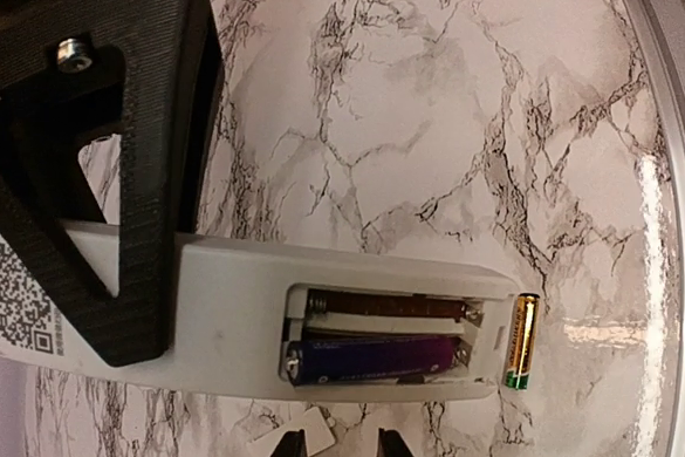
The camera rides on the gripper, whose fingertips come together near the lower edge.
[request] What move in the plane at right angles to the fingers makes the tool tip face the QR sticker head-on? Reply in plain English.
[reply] Aiming the tool tip at the QR sticker without moving forward requires 0.078 m left and 0.042 m up.
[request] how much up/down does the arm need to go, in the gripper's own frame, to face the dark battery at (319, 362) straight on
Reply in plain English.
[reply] On the wrist cam picture, the dark battery at (319, 362) is away from where the fingers aim, vertically, by 0.027 m up.
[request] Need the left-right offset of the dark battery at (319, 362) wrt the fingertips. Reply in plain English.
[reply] To be in line with the dark battery at (319, 362), the fingertips should slide 0.005 m left.
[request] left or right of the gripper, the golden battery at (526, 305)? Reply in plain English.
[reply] The golden battery at (526, 305) lies to the gripper's right.
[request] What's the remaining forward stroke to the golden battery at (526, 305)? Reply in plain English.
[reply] The axial distance from the jaws to the golden battery at (526, 305) is 0.071 m.
